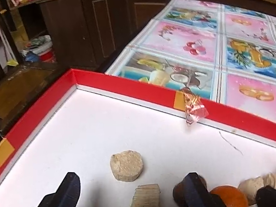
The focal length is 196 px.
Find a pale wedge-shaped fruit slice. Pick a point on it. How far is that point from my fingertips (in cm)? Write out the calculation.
Where the fingertips would meet: pixel (132, 175), depth ≈ 13.1 cm
Pale wedge-shaped fruit slice: pixel (146, 203), depth ≈ 11.5 cm
Ahead = object depth − fingertip depth = 11.5 − 13.1 = -1.6 cm
Right of the fingertips ≈ 0.9 cm
Down from the fingertips ≈ 1.5 cm
Straight-line distance = √(ahead² + right² + down²) = √((-1.6)² + 0.9² + 1.5²) = 2.4 cm
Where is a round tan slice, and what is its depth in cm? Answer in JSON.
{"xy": [127, 165], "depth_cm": 14.7}
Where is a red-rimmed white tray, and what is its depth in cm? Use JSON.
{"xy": [103, 132], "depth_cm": 18.8}
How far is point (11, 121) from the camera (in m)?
0.621
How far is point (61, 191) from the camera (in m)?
0.095
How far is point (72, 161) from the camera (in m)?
0.167
